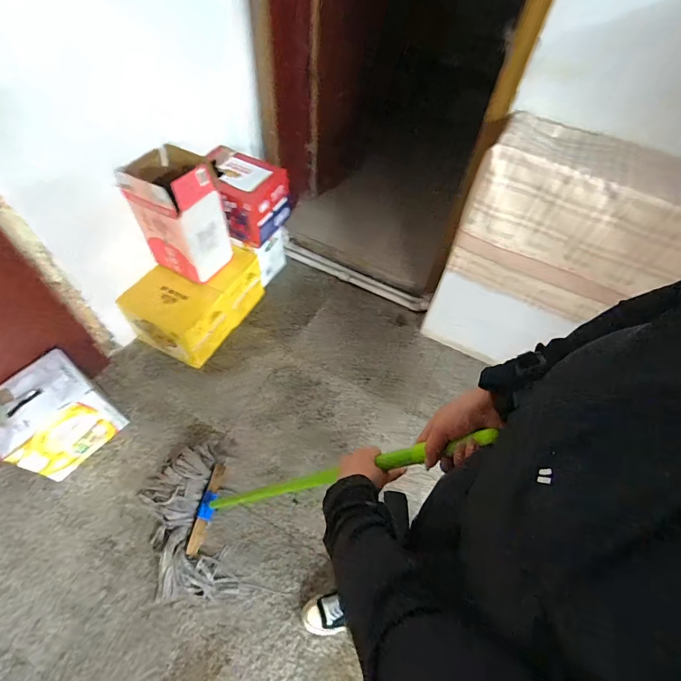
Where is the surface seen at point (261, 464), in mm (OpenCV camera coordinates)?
(-289, 450, 1394)

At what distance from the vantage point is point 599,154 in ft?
3.604

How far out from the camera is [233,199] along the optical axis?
4.813ft

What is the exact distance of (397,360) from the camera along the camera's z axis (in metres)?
1.735

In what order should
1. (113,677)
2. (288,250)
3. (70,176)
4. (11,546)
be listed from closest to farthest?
1. (113,677)
2. (11,546)
3. (70,176)
4. (288,250)

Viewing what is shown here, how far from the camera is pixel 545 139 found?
3.686 feet

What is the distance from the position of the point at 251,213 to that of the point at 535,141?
99.1 cm

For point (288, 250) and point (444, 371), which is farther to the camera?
point (288, 250)

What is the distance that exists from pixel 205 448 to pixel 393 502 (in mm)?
1085

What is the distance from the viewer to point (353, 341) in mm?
1792

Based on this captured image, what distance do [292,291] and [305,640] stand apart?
1374mm

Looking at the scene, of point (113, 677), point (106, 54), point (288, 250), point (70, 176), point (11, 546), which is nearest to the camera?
point (113, 677)

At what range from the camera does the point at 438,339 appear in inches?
69.99

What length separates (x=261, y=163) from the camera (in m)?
1.555

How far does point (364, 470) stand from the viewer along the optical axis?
579 millimetres

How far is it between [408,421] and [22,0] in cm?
188.9

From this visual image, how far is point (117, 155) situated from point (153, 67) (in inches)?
15.04

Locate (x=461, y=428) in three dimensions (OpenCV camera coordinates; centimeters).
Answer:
(14.6, 10.7, 46.3)

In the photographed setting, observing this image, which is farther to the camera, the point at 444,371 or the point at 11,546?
the point at 444,371

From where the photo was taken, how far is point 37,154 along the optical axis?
1456 millimetres

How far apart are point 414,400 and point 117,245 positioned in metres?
1.375

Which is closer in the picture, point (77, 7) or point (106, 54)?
point (77, 7)

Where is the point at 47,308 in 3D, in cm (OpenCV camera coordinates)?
(-108.0, -12.0, 141.4)
